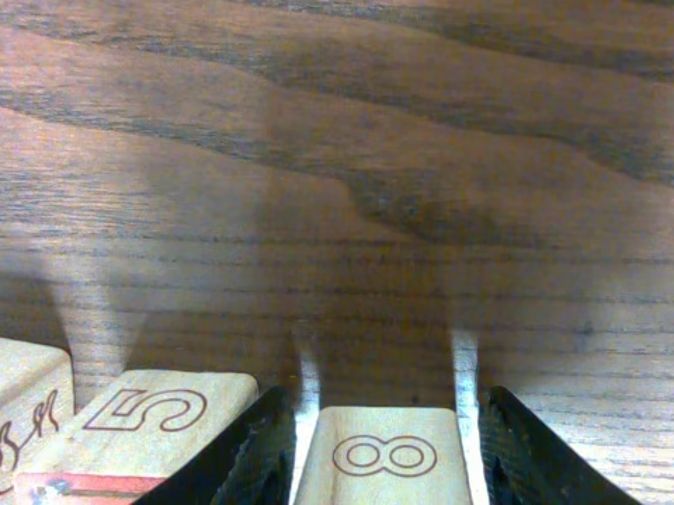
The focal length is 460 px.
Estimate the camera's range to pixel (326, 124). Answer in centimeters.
8.3 cm.

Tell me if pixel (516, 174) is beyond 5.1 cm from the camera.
yes

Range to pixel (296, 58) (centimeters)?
8.0 cm.

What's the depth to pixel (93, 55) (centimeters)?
Looks like 8.5 cm.

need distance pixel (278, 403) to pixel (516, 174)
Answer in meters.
Best guess: 0.061 m.

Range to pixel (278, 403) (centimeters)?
I'd estimate 8.7 cm.

